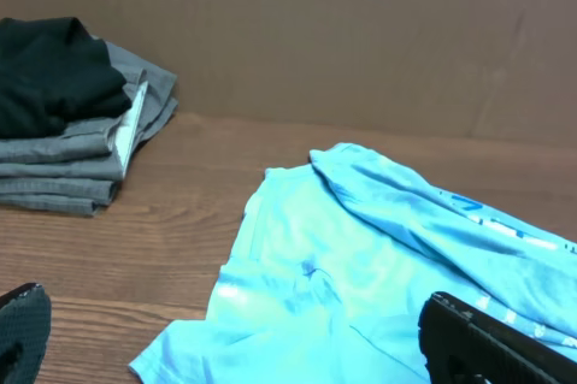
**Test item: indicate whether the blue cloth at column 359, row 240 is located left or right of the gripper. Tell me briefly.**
My answer: right.

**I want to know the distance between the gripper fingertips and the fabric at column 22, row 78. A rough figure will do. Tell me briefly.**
Looks like 40 cm.

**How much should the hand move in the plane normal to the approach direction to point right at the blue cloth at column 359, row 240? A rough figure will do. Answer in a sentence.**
Move 12 cm to the right and 16 cm down.

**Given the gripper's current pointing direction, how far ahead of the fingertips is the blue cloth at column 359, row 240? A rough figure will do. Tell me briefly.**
About 24 cm, forward only.

